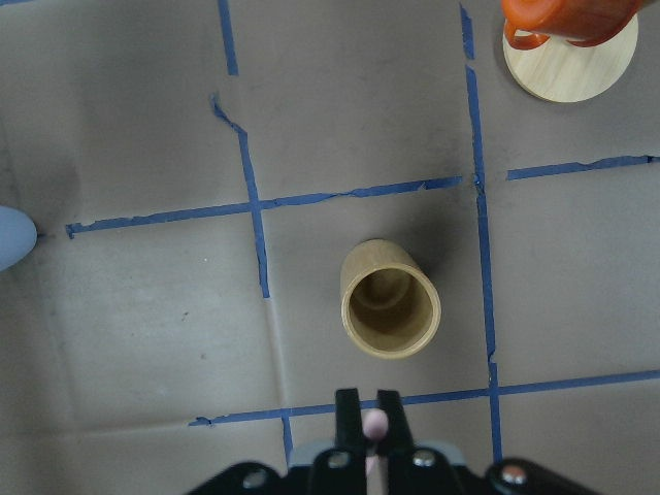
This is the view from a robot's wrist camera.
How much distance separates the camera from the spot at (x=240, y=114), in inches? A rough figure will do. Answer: 19 inches.
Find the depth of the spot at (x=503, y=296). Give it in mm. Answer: The depth is 511 millimeters.
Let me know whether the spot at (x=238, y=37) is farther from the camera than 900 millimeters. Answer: nope
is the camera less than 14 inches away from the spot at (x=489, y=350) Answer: nope
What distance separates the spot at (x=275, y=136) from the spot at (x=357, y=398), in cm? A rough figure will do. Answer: 38 centimeters or so.
